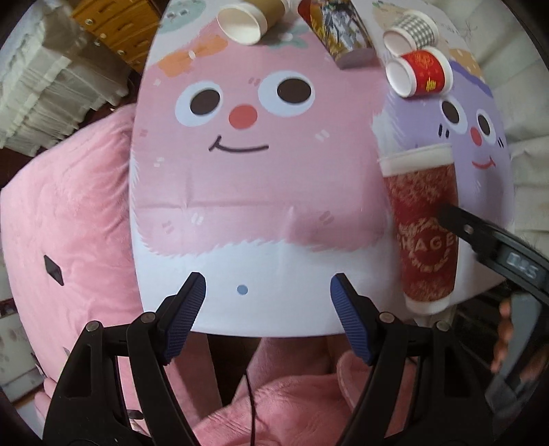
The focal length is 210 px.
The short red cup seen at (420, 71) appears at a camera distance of 16.2 centimetres.
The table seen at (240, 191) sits 24.3 centimetres from the camera.
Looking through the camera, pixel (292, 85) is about 23.3 centimetres away.
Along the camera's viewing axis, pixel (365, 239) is 23.3 centimetres out.
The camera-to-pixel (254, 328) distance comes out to 24.8 centimetres.
